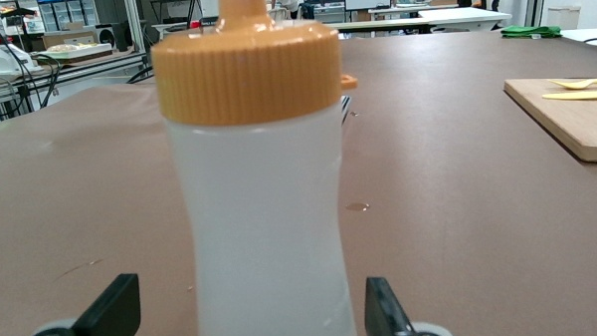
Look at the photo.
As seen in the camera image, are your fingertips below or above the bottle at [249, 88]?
Below
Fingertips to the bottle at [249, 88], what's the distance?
About 10.6 cm
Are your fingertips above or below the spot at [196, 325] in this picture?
Above
